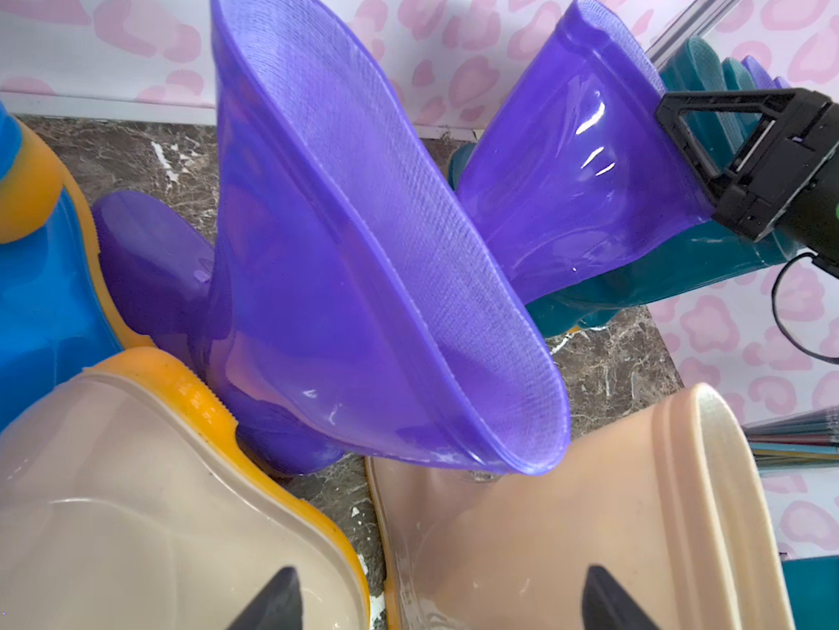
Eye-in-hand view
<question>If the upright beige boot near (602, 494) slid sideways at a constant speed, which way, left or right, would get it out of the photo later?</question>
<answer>left</answer>
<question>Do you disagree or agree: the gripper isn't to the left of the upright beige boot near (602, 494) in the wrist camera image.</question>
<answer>disagree</answer>
